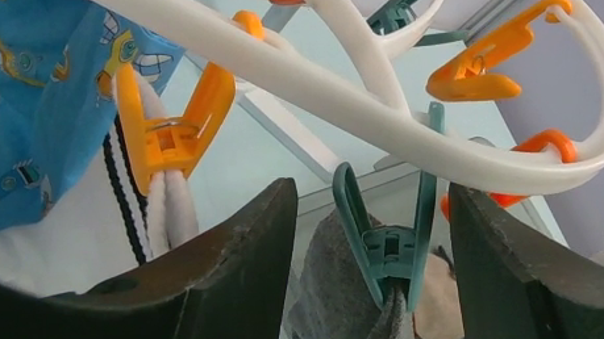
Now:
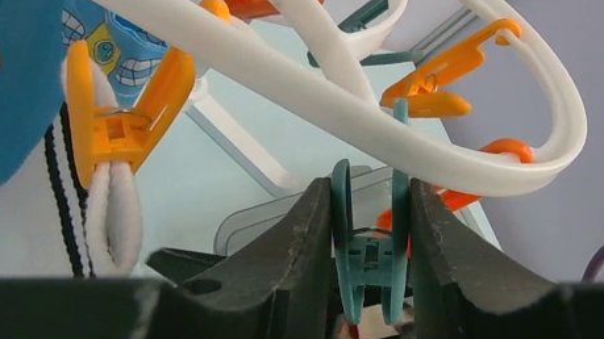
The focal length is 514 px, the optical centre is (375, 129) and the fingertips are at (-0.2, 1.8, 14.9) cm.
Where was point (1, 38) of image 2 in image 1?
[74, 48]
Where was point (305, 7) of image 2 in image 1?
[339, 9]
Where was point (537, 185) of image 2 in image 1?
[579, 181]
